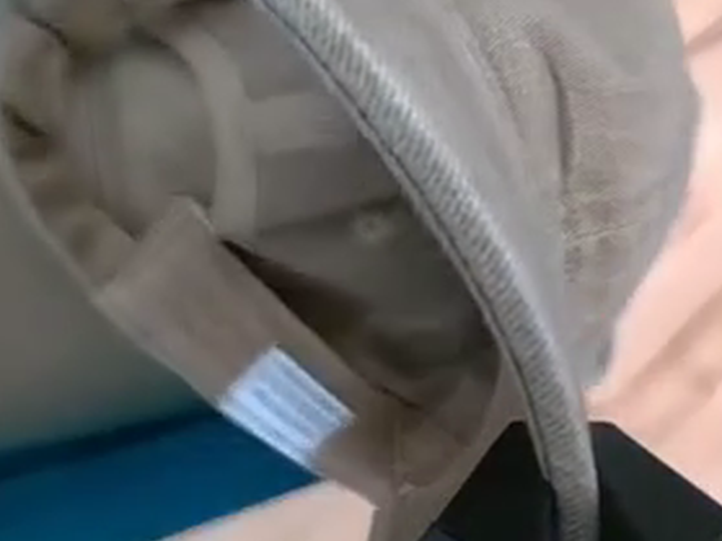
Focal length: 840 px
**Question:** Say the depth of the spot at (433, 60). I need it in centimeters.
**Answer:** 9.2 centimeters.

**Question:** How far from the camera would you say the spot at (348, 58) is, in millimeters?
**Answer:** 80 millimeters.

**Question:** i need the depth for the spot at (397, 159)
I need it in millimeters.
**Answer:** 81 millimeters.

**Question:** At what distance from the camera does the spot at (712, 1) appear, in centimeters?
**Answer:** 46.2 centimeters.

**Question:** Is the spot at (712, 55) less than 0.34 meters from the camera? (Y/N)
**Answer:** N.

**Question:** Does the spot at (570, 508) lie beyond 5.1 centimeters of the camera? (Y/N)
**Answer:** Y.

